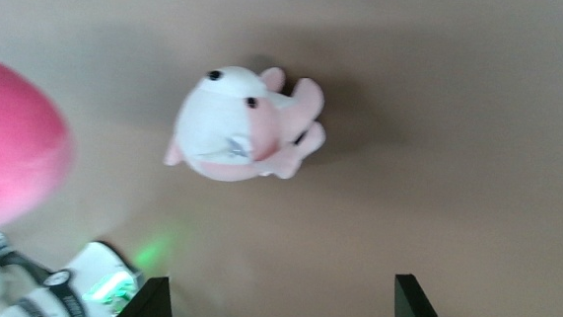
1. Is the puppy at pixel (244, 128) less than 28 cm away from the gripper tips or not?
Yes
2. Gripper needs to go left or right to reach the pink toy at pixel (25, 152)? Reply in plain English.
In the photo, the pink toy at pixel (25, 152) is found to the left of the gripper.
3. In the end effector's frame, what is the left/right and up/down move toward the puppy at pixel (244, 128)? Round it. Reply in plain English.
The sideways and vertical offset from the gripper's axis to the puppy at pixel (244, 128) is 5 cm left and 5 cm up.
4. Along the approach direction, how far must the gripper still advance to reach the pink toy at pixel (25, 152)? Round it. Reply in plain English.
The axial distance from the jaws to the pink toy at pixel (25, 152) is 7 cm.
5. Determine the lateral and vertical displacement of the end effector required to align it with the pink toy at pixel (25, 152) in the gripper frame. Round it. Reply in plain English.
In the gripper's frame, pointing the fingers straight at the pink toy at pixel (25, 152) calls for a shift of 16 cm left and 5 cm up.
